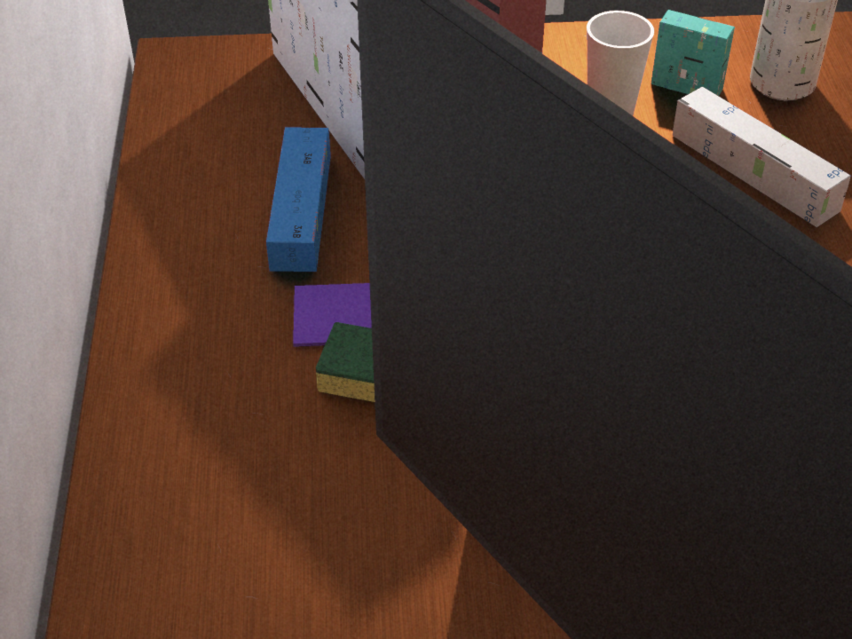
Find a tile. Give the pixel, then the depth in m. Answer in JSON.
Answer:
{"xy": [328, 311], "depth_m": 1.187}

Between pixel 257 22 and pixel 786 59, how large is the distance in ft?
6.745

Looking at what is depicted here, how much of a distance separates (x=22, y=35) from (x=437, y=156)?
0.494 meters

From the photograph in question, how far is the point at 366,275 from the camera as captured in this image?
122.5cm

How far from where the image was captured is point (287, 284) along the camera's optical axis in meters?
1.217

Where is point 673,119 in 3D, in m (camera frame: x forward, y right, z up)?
(1.392, 0.260, 0.210)

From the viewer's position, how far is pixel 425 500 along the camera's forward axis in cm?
104.3

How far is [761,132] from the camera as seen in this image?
1.301 metres

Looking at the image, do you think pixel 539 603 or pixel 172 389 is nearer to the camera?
pixel 539 603

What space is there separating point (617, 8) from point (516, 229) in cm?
275.0

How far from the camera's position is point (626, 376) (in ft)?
2.036

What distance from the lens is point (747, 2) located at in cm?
328.0

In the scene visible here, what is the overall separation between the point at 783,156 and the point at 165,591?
70.8cm

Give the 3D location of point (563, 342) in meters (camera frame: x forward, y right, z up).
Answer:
(0.653, 0.068, -0.011)

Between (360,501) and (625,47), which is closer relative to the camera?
(360,501)

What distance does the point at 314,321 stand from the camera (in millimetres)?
1177

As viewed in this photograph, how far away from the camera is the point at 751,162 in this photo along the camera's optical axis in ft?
4.261

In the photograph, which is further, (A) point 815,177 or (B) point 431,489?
(A) point 815,177

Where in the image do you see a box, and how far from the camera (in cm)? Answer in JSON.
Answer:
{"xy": [761, 156], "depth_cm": 128.4}
